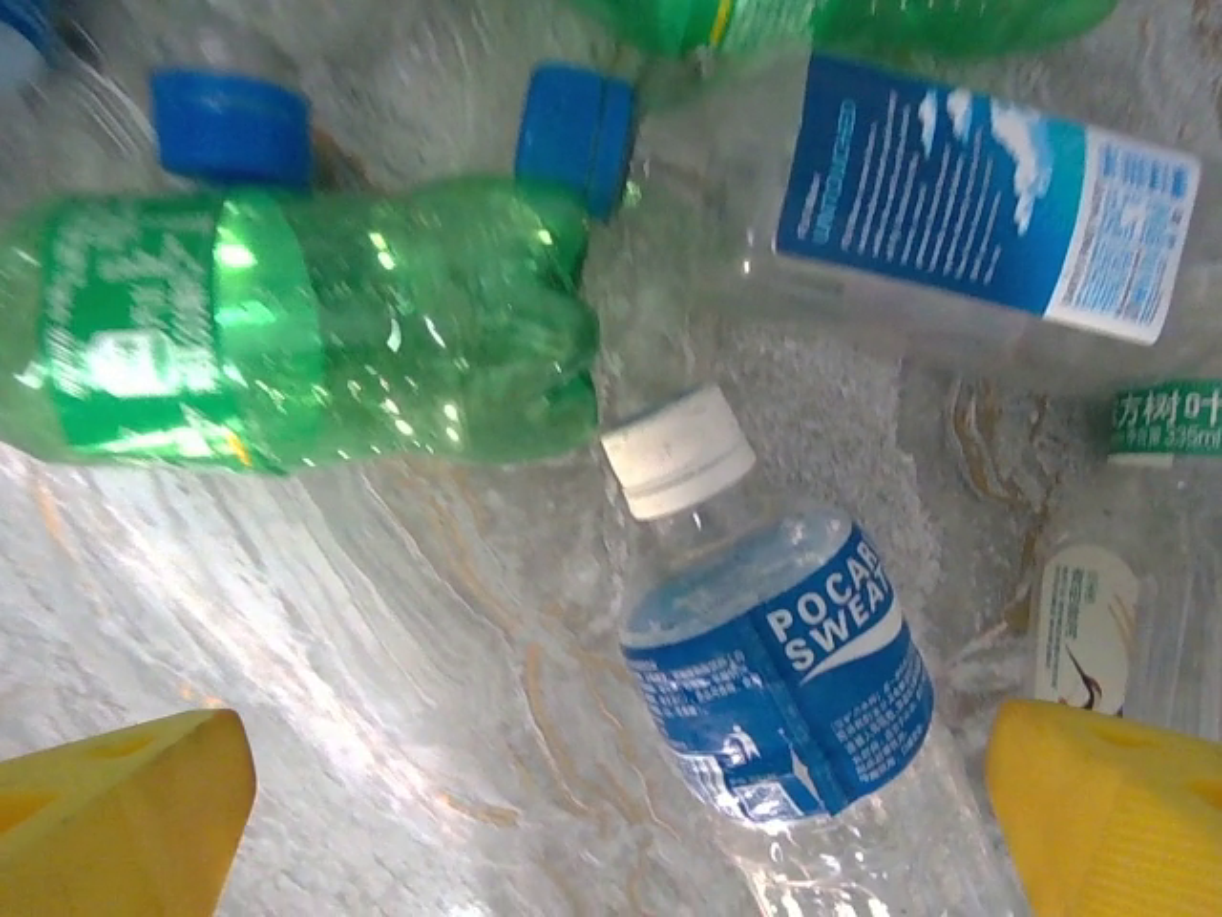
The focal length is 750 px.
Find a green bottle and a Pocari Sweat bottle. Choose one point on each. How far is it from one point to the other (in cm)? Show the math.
Green bottle: at (306, 325), depth ≈ 13.6 cm
Pocari Sweat bottle: at (783, 669), depth ≈ 14.7 cm
Difference across the image ≈ 11.2 cm
Depth difference = 14.7 - 13.6 = 1.1 cm
Total distance = sqrt(difference across the image^2 + depth difference^2) = sqrt(11.2^2 + 1.1^2) = 11.3 cm
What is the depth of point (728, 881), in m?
0.22
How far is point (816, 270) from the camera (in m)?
0.15
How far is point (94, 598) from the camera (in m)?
0.19
